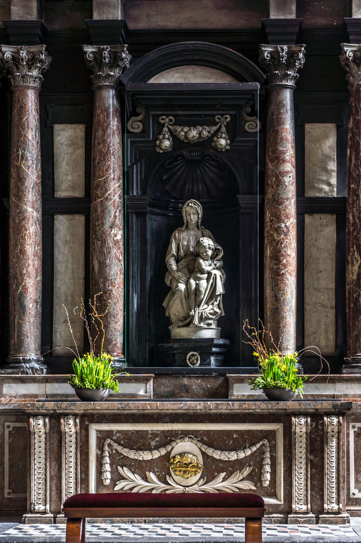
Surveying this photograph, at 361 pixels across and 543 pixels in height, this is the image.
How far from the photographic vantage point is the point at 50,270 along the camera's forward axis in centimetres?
1080

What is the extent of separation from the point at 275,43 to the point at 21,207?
11.3 ft

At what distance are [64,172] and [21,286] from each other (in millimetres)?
1470

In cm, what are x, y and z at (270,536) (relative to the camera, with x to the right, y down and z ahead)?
(79, 233, 811)

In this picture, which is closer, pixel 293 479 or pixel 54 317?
pixel 293 479

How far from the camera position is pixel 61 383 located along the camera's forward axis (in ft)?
33.5

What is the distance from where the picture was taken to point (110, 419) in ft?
29.3

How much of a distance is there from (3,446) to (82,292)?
77.3 inches

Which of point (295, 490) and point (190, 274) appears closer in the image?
point (295, 490)

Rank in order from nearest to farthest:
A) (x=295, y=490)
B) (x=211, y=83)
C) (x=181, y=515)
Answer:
(x=181, y=515), (x=295, y=490), (x=211, y=83)

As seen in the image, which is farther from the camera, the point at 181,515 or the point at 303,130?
the point at 303,130

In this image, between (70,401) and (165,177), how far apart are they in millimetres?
3278

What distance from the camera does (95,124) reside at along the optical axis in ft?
34.5

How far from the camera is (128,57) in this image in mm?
10600

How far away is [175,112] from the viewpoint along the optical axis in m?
10.7

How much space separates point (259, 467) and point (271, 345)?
5.99 feet

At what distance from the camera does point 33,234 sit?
10.4m

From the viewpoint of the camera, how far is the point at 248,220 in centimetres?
1059

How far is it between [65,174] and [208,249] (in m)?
1.92

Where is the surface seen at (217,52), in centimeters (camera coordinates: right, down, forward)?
(43, -252, 1054)

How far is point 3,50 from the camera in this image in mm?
10465

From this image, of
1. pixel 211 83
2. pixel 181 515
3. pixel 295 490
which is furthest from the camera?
pixel 211 83

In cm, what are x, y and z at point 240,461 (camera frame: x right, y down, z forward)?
(57, 182, 884)
